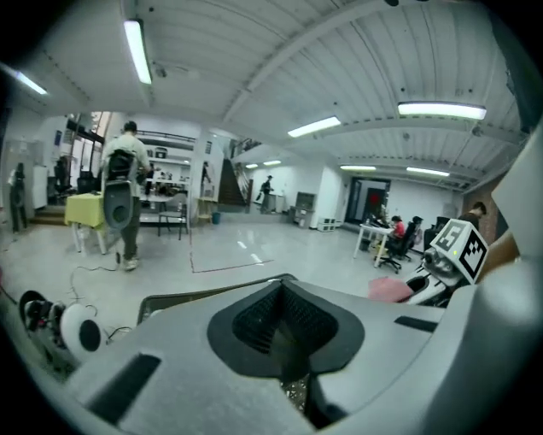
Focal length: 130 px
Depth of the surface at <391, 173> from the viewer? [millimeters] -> I'd estimate 3450 millimeters.
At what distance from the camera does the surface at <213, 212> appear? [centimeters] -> Estimated at 340.6 centimeters.
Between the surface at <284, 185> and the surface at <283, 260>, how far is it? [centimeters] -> Roughly 396.4 centimeters.
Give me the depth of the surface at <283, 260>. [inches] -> Roughly 81.1 inches.
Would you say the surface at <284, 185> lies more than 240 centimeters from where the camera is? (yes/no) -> yes
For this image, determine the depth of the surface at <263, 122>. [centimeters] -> The camera is 294.6 centimeters from the surface at <263, 122>.
